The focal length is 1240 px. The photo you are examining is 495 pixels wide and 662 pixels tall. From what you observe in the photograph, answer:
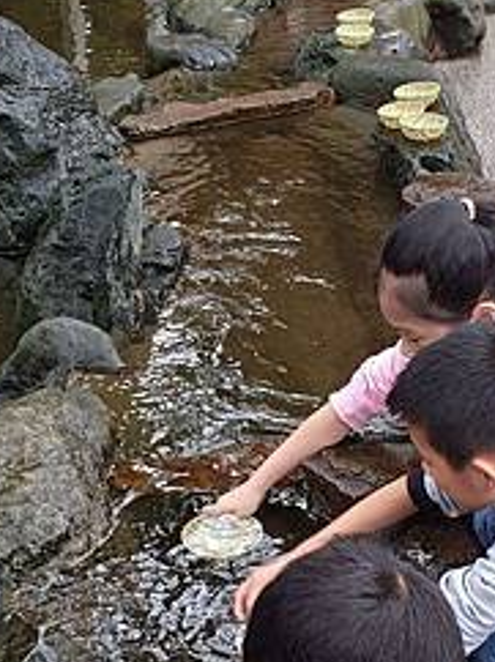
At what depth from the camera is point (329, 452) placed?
3533mm

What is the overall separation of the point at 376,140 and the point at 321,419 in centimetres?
302

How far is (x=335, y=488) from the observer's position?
342 cm

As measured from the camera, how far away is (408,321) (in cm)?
263

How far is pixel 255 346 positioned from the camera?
4.35 m

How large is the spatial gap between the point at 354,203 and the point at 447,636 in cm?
403

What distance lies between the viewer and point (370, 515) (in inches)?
113

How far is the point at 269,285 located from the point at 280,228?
52 cm

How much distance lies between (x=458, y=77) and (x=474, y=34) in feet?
1.48

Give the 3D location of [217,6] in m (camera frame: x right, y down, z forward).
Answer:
(-0.17, -1.95, 7.85)

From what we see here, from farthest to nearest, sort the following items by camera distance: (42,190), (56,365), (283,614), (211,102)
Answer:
(211,102), (42,190), (56,365), (283,614)

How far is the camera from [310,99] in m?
6.36

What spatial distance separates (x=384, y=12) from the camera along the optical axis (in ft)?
23.0

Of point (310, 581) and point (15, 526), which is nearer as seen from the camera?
point (310, 581)

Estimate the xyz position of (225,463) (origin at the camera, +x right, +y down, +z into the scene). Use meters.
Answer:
(-0.06, 0.39, 3.62)

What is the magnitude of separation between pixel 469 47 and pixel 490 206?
440 centimetres

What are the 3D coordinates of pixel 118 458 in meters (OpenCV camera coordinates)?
(-0.38, 0.38, 3.72)

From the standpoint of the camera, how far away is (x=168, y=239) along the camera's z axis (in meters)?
4.91

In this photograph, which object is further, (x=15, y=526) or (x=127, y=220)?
(x=127, y=220)

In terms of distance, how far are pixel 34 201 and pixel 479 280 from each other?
3.16m

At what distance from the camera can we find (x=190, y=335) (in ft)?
14.6

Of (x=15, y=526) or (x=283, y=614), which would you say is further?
(x=15, y=526)

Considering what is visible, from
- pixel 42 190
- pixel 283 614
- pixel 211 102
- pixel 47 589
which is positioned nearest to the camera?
pixel 283 614
